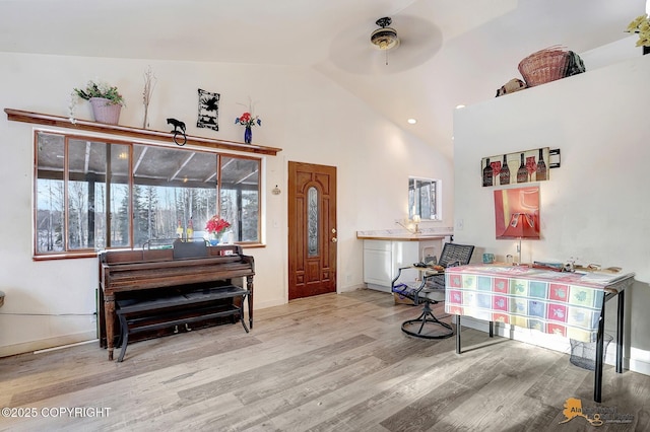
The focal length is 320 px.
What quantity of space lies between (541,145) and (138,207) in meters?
4.19

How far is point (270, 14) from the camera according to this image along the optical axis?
10.1ft

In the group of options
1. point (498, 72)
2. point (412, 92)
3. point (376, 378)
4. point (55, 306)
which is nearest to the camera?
point (376, 378)

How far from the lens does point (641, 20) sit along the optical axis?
1.78 meters

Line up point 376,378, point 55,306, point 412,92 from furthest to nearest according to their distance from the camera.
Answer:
point 412,92
point 55,306
point 376,378

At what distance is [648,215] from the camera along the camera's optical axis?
8.21 ft

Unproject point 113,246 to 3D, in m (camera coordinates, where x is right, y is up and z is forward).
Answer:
(-2.23, -0.33, 3.41)

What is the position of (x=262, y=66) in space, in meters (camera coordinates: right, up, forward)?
(-0.86, 2.06, 4.46)

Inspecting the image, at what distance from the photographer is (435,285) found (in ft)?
11.4

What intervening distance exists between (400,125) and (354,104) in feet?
3.60

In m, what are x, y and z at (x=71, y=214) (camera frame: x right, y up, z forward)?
(-2.52, 0.02, 3.23)

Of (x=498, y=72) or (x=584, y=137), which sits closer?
(x=584, y=137)

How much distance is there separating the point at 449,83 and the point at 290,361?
414 cm

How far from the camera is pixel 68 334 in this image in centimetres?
316

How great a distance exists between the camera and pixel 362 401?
2156 millimetres

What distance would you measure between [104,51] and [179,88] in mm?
780

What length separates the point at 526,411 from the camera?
2035 mm

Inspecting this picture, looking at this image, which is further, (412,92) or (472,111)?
(412,92)

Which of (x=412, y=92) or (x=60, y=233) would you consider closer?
(x=60, y=233)

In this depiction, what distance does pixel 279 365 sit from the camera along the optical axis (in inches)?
106

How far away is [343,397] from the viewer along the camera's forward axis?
221 cm

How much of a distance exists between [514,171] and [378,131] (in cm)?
301

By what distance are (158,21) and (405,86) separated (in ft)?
11.2
